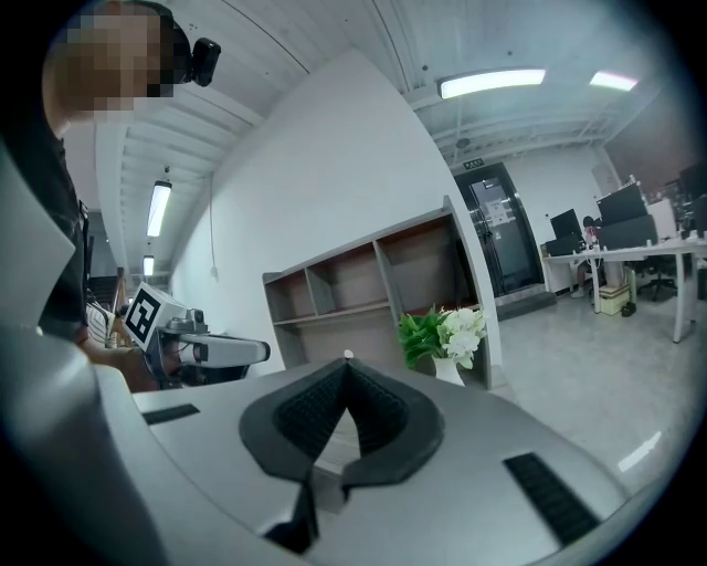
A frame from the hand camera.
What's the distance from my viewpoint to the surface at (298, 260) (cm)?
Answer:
85
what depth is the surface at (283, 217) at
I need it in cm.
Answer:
90
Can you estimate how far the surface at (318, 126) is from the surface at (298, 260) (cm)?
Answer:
80
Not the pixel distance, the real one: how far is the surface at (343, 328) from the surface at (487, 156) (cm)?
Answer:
343
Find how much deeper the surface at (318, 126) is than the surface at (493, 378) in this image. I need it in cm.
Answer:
37
